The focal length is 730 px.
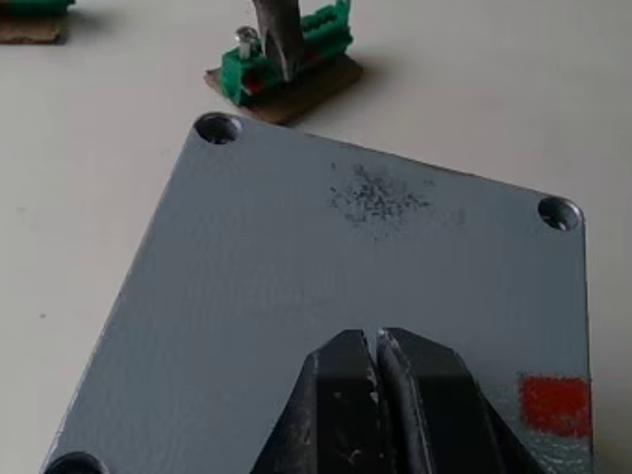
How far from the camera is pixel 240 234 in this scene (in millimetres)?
121

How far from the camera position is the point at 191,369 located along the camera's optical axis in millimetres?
104

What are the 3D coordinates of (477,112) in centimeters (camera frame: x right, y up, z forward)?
(5.1, 4.0, 23.7)

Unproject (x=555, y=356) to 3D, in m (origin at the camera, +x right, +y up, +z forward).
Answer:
(0.036, -0.018, 0.109)

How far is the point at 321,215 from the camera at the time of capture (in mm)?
126

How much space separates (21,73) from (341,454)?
0.617 feet

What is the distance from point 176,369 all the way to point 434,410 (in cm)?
4.3

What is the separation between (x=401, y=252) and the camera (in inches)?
4.86

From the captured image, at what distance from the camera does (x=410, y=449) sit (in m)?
0.072

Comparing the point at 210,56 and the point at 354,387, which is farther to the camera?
the point at 210,56

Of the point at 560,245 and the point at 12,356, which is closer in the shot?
the point at 560,245

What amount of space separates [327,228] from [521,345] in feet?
0.123

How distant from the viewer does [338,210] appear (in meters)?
0.128

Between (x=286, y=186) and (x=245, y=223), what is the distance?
1.1 centimetres

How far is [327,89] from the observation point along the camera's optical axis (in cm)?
23.0

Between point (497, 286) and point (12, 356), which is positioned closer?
point (497, 286)

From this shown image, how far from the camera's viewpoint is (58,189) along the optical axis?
192 mm

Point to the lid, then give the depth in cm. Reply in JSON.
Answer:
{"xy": [301, 263], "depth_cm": 12.0}
